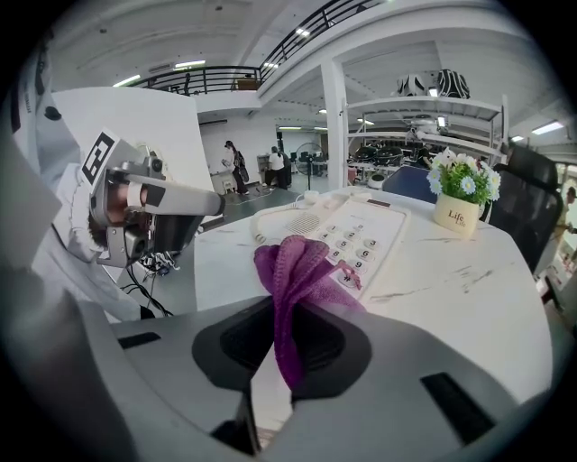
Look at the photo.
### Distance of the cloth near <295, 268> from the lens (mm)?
It's about 102 millimeters away.

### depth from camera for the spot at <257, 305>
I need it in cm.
About 8.3 centimeters from the camera.

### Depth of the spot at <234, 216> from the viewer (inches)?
It's about 99.8 inches away.

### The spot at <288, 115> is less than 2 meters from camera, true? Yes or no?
No.

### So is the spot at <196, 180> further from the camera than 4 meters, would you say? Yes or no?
No.

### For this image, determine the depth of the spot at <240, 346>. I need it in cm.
I'd estimate 6.1 centimeters.

